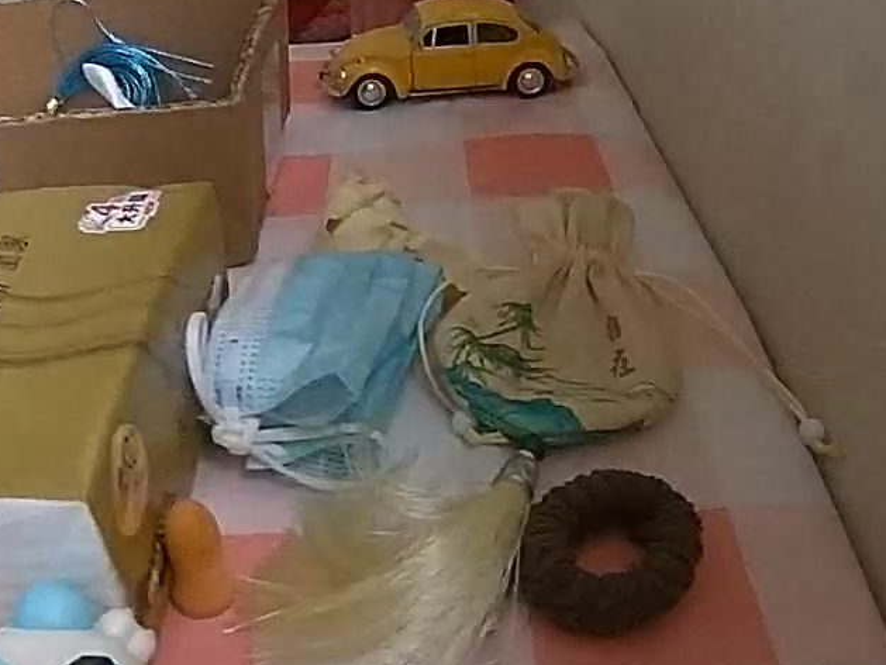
To shrink the gap between the yellow toy car and the brown scrunchie, which way in the picture should the yellow toy car be slid, left or right?
Answer:
right
Would the brown scrunchie have to move rightward in the image to sit directly above or below the yellow toy car?
Answer:
no
Suppose a cable pulls the yellow toy car and the brown scrunchie toward the lens at the same speed. Does the yellow toy car arrive first?
Answer:
no
Moving straight at a fixed speed, which of the yellow toy car or the brown scrunchie would take the camera more seconds to touch?
Answer:
the yellow toy car
